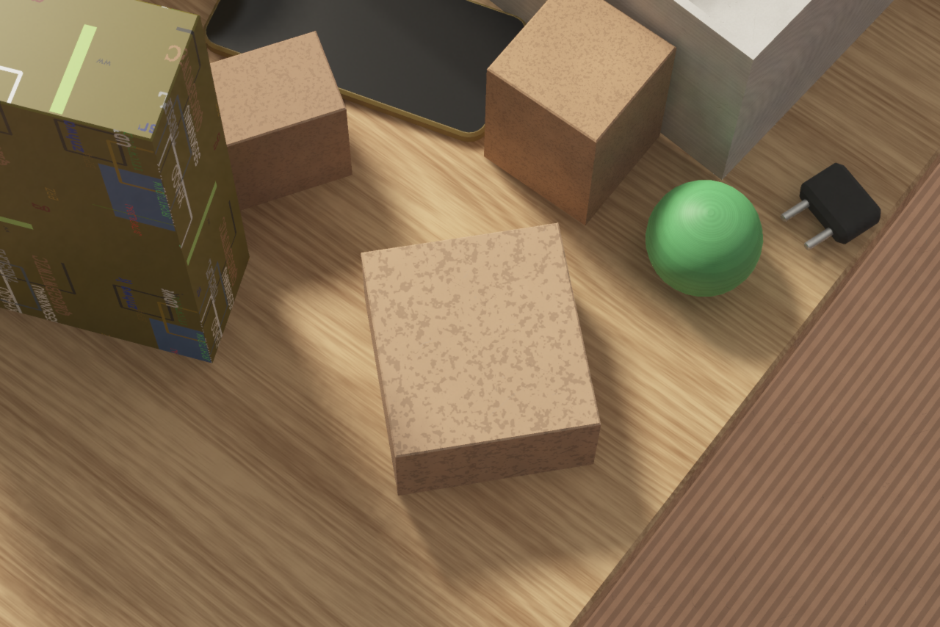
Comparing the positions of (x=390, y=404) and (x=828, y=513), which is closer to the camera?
(x=390, y=404)

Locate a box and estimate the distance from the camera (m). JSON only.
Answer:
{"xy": [282, 120], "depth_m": 1.001}

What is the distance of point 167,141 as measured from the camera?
838 mm

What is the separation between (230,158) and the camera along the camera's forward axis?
39.66 inches

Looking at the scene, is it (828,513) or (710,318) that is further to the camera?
(828,513)

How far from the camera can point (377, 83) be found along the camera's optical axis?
1.08 m

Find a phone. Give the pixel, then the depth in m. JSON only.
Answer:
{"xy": [385, 51], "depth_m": 1.087}

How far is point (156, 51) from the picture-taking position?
2.727 feet

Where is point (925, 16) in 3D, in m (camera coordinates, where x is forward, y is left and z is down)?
(1.108, -0.239, -0.156)

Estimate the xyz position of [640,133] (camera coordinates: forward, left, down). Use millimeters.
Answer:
(1039, -84, -88)

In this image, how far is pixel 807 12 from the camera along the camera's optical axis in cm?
98.1

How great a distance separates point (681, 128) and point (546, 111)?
10.2cm

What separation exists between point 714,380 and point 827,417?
0.96 m

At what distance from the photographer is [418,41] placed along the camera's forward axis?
1.09m

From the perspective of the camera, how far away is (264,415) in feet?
3.33

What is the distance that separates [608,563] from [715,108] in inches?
8.84

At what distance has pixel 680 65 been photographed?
1012mm

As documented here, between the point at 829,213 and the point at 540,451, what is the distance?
198 millimetres
